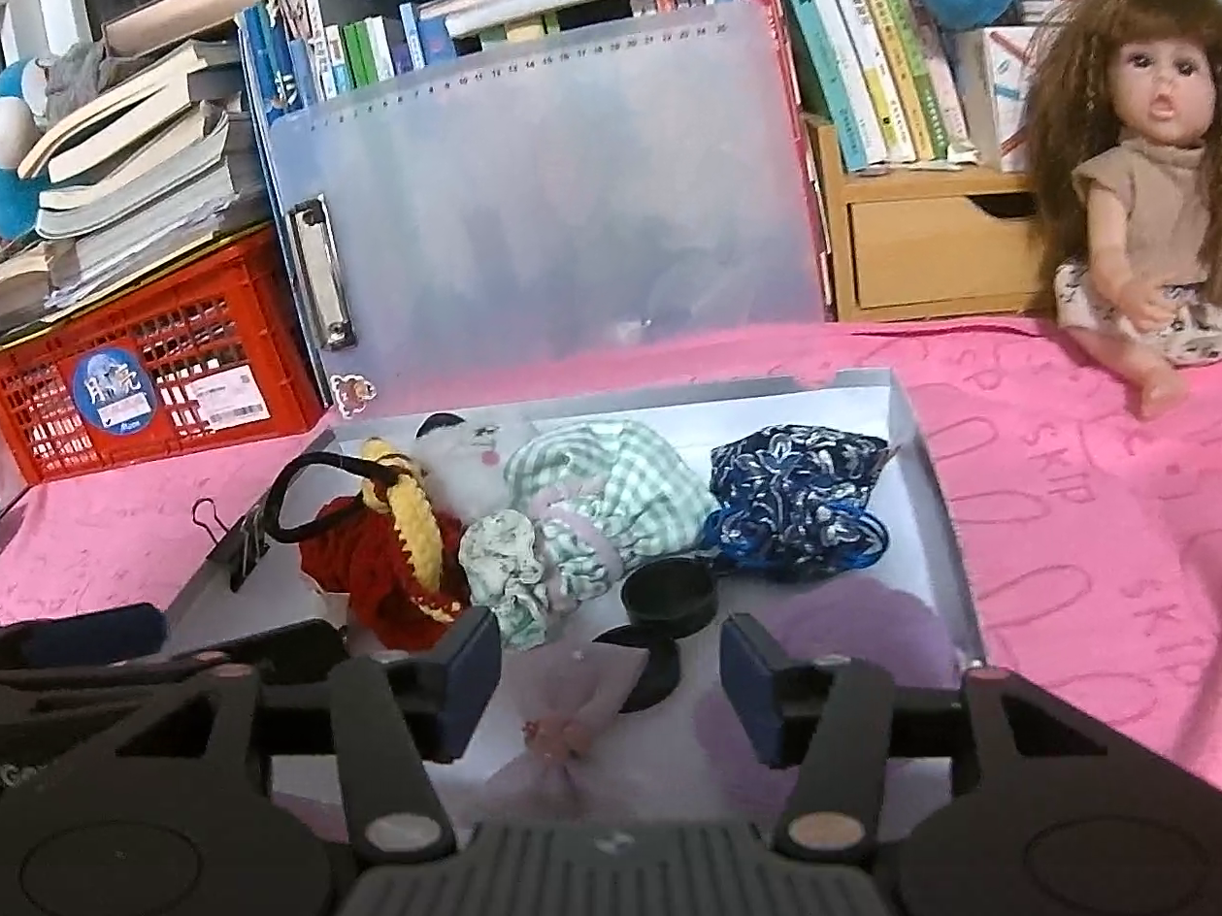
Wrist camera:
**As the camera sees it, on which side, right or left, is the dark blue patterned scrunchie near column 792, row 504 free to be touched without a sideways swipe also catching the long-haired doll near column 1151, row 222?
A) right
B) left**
B)

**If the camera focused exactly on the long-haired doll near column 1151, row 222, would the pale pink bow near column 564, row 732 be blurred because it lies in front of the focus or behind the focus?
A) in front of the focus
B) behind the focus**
A)

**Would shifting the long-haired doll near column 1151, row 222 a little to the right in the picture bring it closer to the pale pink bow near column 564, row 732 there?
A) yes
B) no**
B)

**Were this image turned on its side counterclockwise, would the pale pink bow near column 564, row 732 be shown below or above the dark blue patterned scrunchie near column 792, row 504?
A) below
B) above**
A)

